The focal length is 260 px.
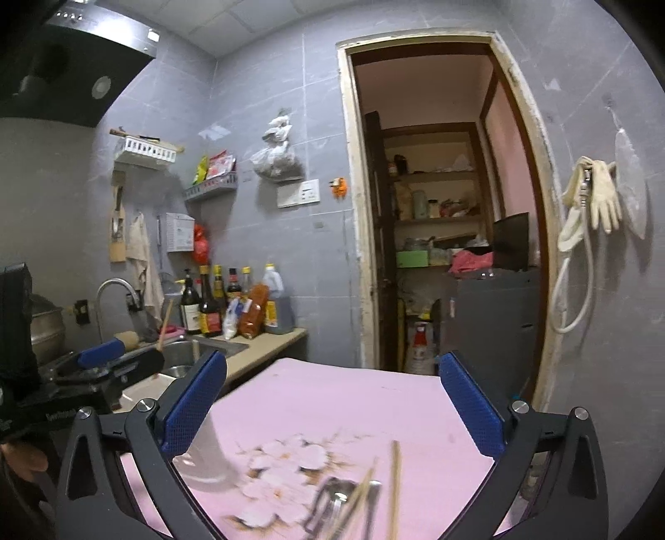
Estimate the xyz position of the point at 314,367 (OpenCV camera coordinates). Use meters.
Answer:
(-0.036, 0.214, 0.577)

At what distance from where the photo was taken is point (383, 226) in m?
1.625

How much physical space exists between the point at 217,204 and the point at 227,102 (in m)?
0.567

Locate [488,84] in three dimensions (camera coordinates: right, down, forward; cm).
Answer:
(107.3, -130.7, 110.2)

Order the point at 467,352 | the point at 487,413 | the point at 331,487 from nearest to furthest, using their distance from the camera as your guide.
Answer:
1. the point at 487,413
2. the point at 331,487
3. the point at 467,352

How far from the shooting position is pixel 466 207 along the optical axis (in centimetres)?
185.1

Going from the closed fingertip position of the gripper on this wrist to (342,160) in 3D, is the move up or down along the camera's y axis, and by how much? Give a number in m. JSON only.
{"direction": "up", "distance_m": 0.457}

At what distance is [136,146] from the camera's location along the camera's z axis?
0.630 m

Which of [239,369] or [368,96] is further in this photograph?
[368,96]

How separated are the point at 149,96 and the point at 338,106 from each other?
2.837 ft

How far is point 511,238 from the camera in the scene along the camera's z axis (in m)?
1.163

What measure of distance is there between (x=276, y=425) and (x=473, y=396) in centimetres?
37.3

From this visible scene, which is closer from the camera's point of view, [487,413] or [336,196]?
[487,413]

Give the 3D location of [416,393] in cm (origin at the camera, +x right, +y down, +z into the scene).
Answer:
(16.2, 21.8, 42.4)

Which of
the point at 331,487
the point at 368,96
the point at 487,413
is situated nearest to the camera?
the point at 487,413

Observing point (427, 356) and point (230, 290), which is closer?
point (230, 290)

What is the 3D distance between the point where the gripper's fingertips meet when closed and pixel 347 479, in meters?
0.235

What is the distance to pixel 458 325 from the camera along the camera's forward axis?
1.104m

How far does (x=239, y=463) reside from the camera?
0.263 metres

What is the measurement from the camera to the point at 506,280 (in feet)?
3.317

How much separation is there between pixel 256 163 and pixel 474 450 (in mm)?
1016

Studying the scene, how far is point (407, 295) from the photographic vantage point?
81.87 inches

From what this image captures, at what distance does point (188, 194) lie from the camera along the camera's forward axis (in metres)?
0.997

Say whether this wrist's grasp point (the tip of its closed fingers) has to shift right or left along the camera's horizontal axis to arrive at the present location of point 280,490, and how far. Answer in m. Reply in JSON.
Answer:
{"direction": "left", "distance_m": 0.059}

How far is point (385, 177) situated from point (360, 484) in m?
1.846

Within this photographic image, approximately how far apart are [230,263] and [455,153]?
199.0 cm

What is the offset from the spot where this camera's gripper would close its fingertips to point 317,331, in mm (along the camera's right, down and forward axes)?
(-46, 165, 812)
